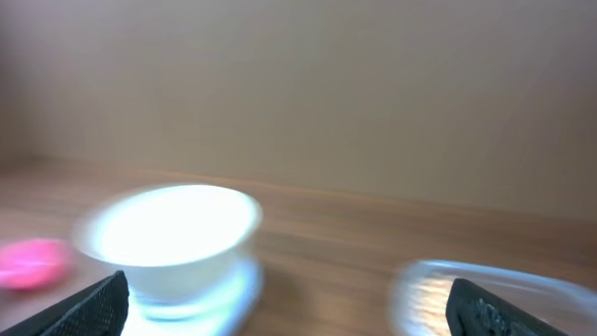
the bowl at <171, 233> separation from fingertips (centimeters): 36.2
the container at <570, 306> forward distance from tips along the approach axis (centimeters): 13.7
the scale at <192, 329> from gripper fingertips (centimeters): 26.4
the container at <570, 306> offset left or right of the jaws (centimeters; positive means right): 24.0
up-down alignment to the container at <570, 306>, tool frame (centimeters; count up as positive): -15.0
